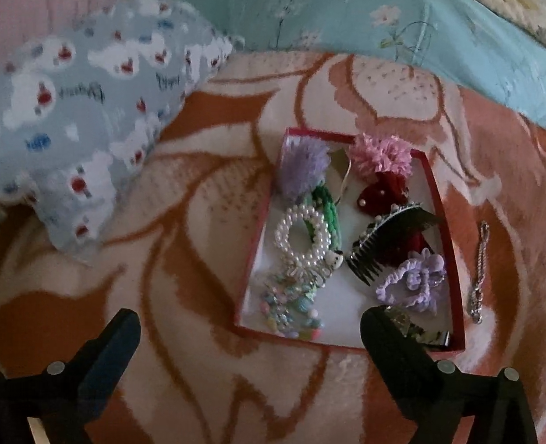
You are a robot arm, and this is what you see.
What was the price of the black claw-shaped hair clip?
The photo does not show its price.
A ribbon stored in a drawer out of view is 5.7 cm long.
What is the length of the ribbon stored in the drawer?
The ribbon in the drawer is 5.7 cm long.
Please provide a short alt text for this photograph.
A shallow red-edged box of hair accessories rests on a patterned blanket, with two dark gripper fingers in the foreground.
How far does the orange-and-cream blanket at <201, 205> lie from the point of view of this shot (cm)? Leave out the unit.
31.1
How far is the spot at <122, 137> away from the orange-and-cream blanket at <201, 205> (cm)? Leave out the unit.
13.7
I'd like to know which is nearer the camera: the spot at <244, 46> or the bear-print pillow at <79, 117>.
bear-print pillow at <79, 117>
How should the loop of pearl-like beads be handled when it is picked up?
Gently, without pulling on the strand.
